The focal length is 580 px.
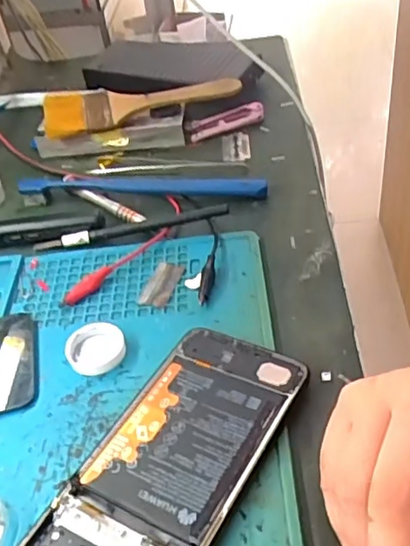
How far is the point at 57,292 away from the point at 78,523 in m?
0.162

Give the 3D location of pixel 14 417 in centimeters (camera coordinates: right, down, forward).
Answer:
(-9.8, 7.5, 29.9)

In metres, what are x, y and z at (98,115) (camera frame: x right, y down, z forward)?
(-0.084, -0.126, 0.482)

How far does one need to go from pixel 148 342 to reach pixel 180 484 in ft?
0.320

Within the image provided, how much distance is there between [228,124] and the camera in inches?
19.67

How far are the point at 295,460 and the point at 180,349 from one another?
0.288 ft

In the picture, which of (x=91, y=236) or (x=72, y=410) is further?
(x=91, y=236)

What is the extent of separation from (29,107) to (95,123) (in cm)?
13.0

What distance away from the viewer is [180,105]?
0.493m

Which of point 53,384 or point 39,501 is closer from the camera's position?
point 39,501

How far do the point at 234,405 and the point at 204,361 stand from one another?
3.4cm

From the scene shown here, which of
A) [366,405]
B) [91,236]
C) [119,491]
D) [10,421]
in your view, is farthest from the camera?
[91,236]

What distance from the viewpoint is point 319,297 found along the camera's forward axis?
33.8 centimetres

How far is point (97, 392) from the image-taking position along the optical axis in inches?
12.01

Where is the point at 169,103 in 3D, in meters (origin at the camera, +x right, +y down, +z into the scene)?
(-0.028, -0.138, 0.489)

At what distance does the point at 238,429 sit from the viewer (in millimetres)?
266

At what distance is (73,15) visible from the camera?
1218 millimetres

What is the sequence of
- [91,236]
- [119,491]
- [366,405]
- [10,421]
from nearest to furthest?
1. [366,405]
2. [119,491]
3. [10,421]
4. [91,236]

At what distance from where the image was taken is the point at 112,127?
1.575 ft

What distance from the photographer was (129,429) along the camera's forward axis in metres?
0.275

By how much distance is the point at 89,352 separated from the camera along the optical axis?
1.062 feet

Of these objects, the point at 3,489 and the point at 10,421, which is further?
the point at 10,421

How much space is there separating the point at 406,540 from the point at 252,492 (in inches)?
3.36
